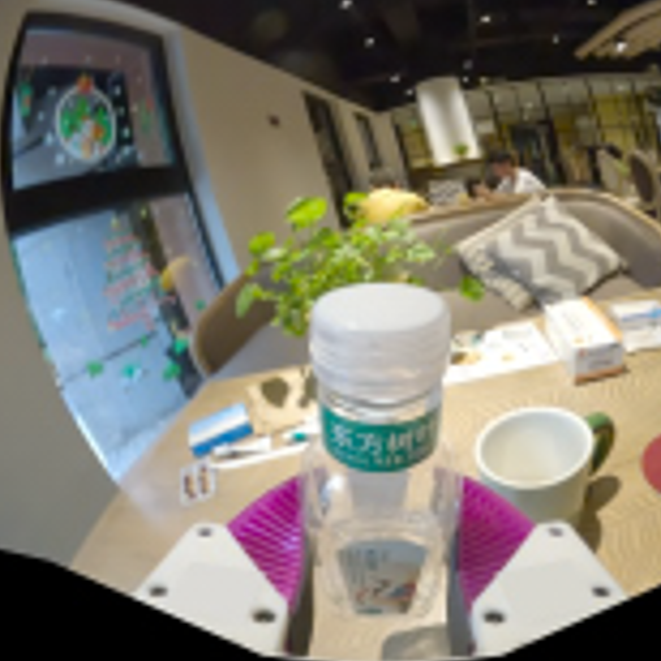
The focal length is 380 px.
The image puts point [263, 62] at a depth of 2.5 metres.
Looking through the camera, point [431, 45] is about 3.8 metres away.
Of the two, point [555, 143] and point [581, 319], the farther is point [555, 143].
Straight-line distance, point [263, 62] to point [581, 319]: 3.2 metres.
By my estimate, point [650, 75] is 3.2 metres from the camera.
Between point [203, 577] and point [628, 113], the one closer to the camera is point [203, 577].
Measured in 3D, the distance from point [431, 45] to point [555, 143] is 2.6 metres.
